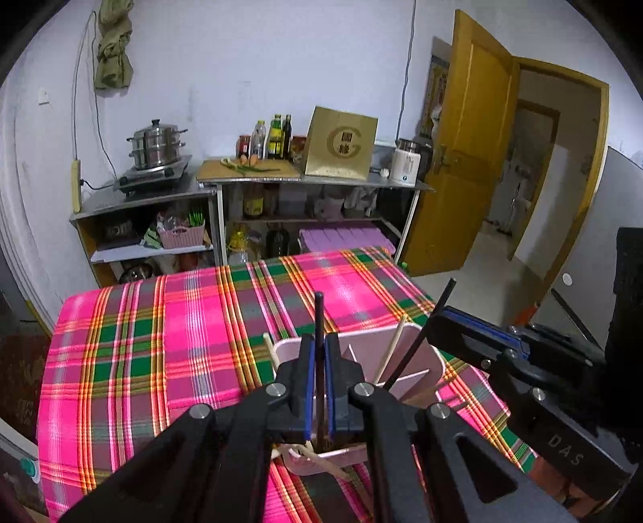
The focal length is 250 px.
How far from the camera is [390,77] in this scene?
1.130m

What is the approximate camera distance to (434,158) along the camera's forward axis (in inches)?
46.03

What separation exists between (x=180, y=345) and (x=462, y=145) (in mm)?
1650

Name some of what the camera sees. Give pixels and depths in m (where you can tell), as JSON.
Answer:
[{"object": "brown paper bag", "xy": [342, 143], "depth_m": 0.938}, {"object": "black chopstick", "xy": [319, 317]}, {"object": "steamer pot", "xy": [157, 143], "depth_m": 0.785}, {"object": "pink plaid tablecloth", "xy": [181, 342], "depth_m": 0.326}, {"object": "yellow door", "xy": [461, 153], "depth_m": 1.198}, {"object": "pink utensil holder", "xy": [432, 362], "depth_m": 0.206}]

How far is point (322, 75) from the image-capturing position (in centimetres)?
105.7

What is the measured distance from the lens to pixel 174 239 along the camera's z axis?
95.2 cm

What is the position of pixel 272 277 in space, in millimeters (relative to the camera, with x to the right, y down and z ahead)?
(-88, 2, 479)

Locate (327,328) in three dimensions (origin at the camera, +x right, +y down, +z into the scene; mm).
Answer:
(16, 84, 395)

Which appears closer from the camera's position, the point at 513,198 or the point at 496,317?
the point at 496,317

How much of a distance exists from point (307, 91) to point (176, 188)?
88.6 cm

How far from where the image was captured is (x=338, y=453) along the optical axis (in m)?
0.153

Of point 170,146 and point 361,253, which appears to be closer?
point 361,253

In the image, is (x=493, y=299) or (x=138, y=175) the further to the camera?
(x=493, y=299)

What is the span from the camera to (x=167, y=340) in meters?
0.323

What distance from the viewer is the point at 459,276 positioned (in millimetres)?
1880

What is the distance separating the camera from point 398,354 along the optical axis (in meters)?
0.248

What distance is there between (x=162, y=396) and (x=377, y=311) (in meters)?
0.378

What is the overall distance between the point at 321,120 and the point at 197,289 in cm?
83.6
